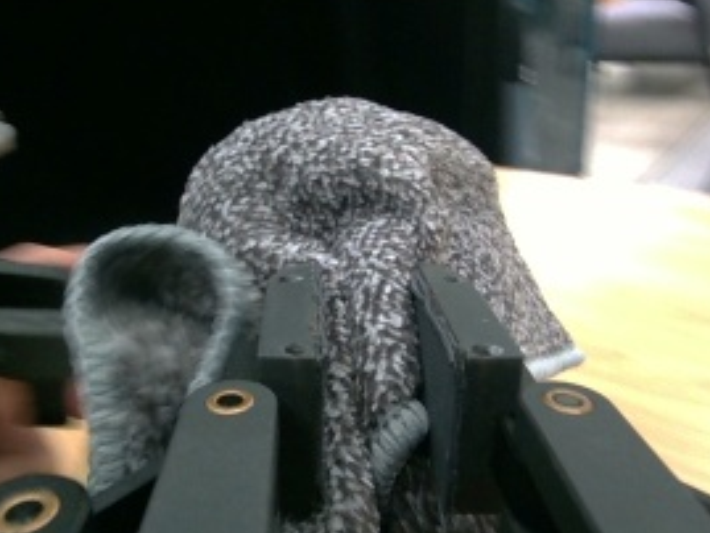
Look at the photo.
As far as I can tell, the grey knitted cloth at x=355, y=225 is 11.5 cm from the camera.
Along the camera's viewing axis, the surface at x=157, y=278 is 10.8 cm out.
As far as I can tell, the surface at x=262, y=6 is 132.1 cm from the camera.
The distance of the surface at x=423, y=328 from the grey knitted cloth at x=355, y=225 is about 3.2 cm.
Ranking the surface at x=624, y=249 and the surface at x=323, y=19 by depth, the farther comes out as the surface at x=323, y=19.
As far as I can tell, the surface at x=275, y=275 is 9.7 cm from the camera.
When the surface at x=423, y=328 and the surface at x=162, y=162 are compared by distance to the camera, the closer is the surface at x=423, y=328.
